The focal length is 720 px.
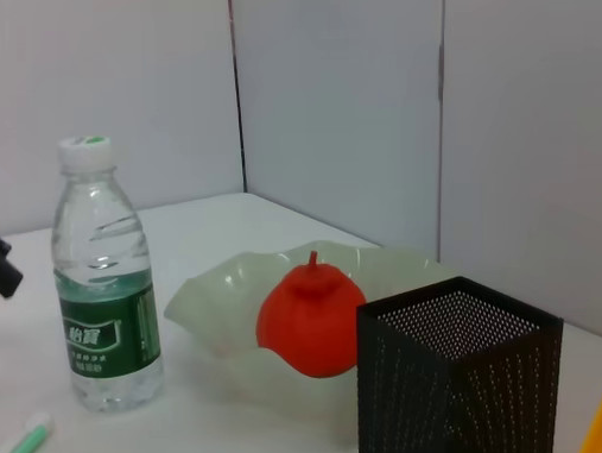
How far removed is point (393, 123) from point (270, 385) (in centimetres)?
34.4

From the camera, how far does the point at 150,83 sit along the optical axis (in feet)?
3.03

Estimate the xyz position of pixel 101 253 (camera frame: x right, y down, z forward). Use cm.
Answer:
(-12.3, 1.7, 45.2)

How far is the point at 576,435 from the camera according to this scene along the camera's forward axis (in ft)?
1.41

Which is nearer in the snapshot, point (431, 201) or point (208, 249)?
point (431, 201)

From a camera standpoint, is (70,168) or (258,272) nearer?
(70,168)

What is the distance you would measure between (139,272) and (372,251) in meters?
0.21

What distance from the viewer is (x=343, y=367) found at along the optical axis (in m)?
0.50

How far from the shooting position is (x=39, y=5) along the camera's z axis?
838mm

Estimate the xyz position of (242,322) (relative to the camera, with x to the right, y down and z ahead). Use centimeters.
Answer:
(-4.6, 7.5, 56.3)

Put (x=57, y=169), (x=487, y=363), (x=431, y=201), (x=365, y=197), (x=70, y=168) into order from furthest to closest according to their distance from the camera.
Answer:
(x=57, y=169)
(x=365, y=197)
(x=431, y=201)
(x=70, y=168)
(x=487, y=363)

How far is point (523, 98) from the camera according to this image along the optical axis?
56.2 centimetres

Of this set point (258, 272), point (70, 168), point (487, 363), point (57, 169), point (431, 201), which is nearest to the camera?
point (487, 363)

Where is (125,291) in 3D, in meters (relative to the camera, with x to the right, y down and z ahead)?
(-0.111, 0.042, 0.461)

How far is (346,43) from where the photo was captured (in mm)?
750

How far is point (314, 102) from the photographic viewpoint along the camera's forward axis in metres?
0.83

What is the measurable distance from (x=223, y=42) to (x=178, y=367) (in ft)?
1.78

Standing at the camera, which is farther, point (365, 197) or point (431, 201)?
point (365, 197)

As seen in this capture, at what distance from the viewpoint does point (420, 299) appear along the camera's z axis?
1.241 ft

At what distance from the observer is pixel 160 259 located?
2.510 feet

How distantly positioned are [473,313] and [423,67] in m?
0.33

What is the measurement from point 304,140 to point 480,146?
0.29 metres

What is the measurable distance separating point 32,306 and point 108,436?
24.9 cm
